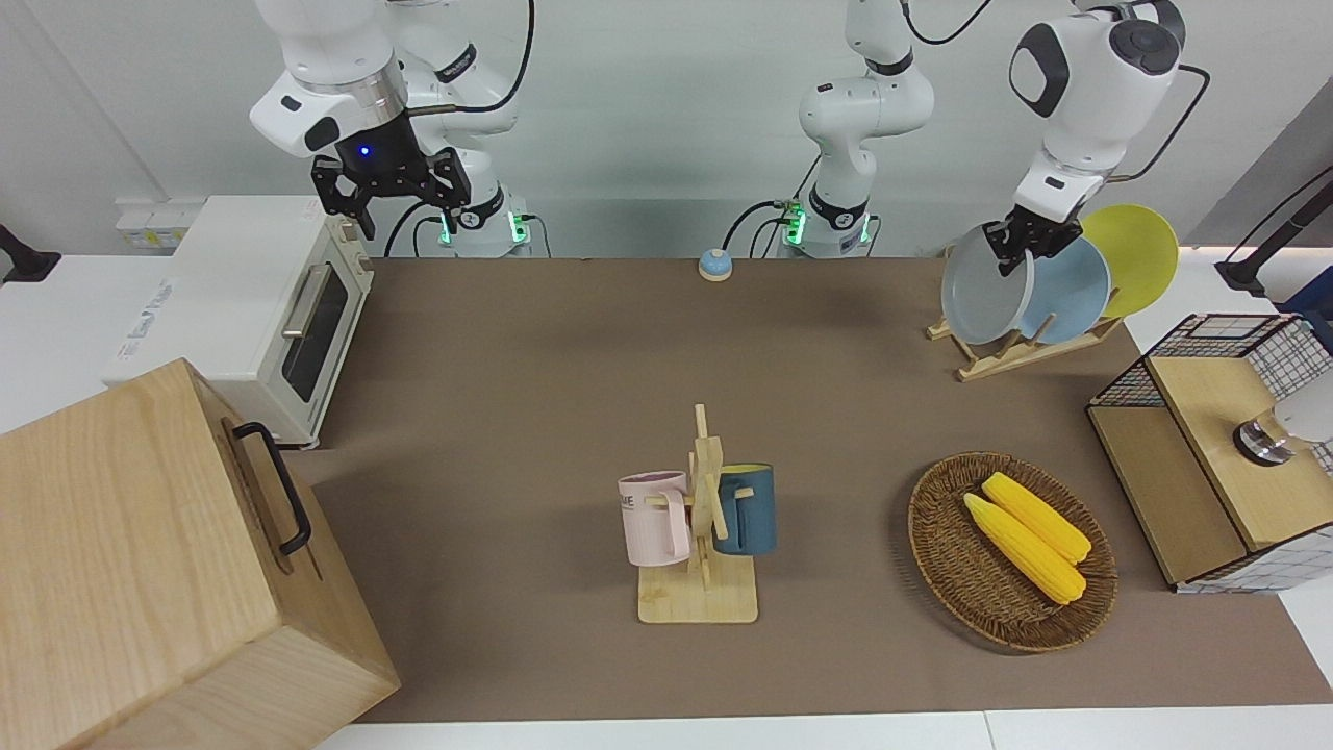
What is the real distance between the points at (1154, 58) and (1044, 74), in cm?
10.5
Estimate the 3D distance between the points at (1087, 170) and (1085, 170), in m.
0.002
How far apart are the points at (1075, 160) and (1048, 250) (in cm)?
19.3
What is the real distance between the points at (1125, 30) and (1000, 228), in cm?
26.7
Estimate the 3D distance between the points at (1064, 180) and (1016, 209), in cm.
9.6
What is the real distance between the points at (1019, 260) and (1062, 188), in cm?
19.8
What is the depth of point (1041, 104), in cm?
74.1
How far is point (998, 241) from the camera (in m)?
0.882
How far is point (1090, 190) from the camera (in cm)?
75.6
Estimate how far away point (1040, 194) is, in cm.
75.6
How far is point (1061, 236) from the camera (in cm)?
88.8
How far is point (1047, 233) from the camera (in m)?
0.862
